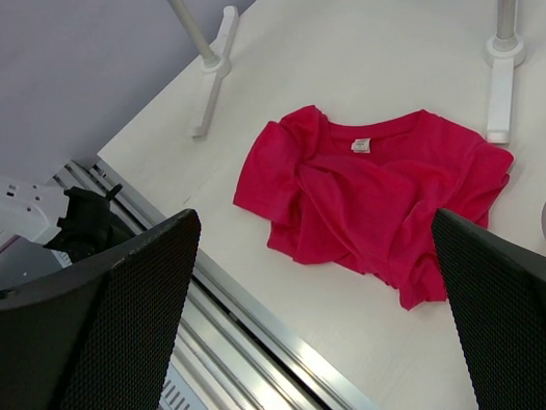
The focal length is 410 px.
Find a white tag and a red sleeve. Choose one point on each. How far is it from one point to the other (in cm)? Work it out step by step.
White tag: pixel (361, 145), depth: about 62.1 cm
Red sleeve: pixel (266, 191), depth: about 59.8 cm
Offset across the image: about 15.7 cm
Depth offset = 62.1 - 59.8 = 2.3 cm
Distance = sqrt(offset across the image^2 + depth offset^2) = sqrt(15.7^2 + 2.3^2) = 15.9 cm
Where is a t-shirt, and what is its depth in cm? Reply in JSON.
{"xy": [349, 196], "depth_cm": 53.8}
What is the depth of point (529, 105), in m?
0.583
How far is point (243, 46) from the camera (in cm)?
87.5
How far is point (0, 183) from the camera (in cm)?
48.8
